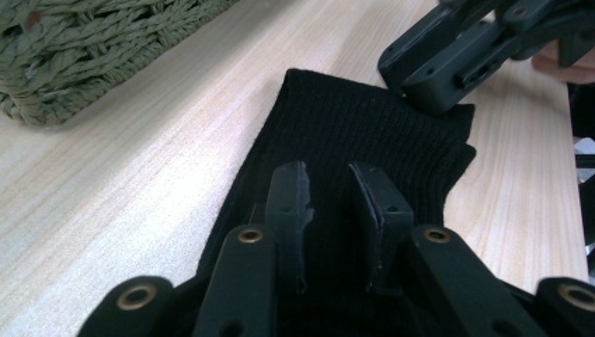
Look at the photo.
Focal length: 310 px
What's the range from the camera to the point at 416,75?
~128 mm

Estimate the camera's range to the point at 496,183.
~161 mm

Depth to the point at 52,91, please.
~99 mm

camera to the point at 295,66 distance pls
~160 mm

Would you say the point at 247,17 or the point at 94,103 is farther from the camera?
the point at 247,17

Need depth of the point at 309,125 from the camera.
~121 mm

Q: distance between the point at 94,103 and the point at 309,125?
~84 mm

